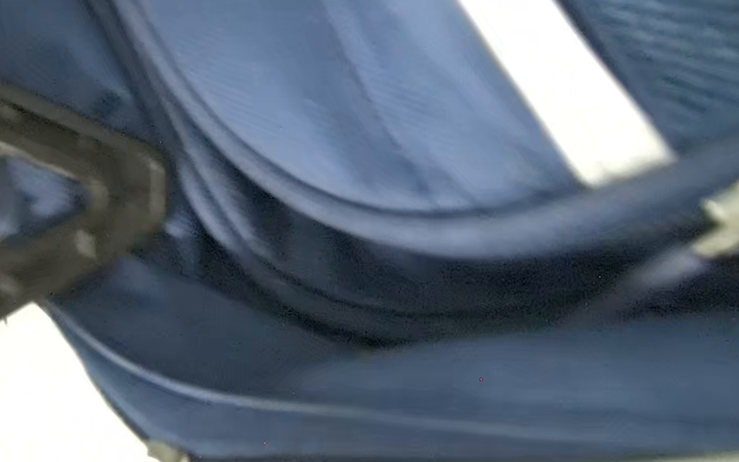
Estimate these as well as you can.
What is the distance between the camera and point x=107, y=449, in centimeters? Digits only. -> 17.1
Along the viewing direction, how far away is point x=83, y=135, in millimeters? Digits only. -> 73
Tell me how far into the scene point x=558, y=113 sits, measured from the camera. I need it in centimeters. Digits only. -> 8.1
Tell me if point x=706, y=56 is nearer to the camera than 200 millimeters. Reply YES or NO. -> YES
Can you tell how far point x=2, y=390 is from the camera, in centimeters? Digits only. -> 17.5
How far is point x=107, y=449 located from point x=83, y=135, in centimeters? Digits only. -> 13.7
